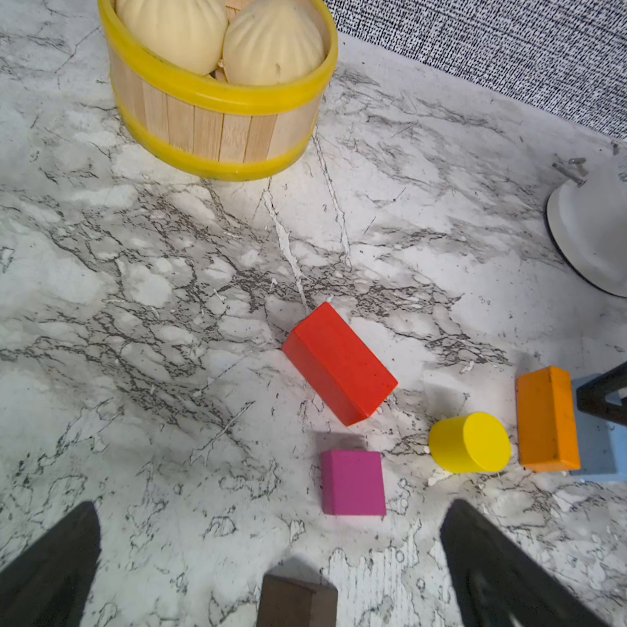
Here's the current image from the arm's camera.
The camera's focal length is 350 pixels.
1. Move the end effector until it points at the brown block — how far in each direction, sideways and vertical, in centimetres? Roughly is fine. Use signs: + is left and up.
-1, -9
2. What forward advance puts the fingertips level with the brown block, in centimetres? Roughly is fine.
3
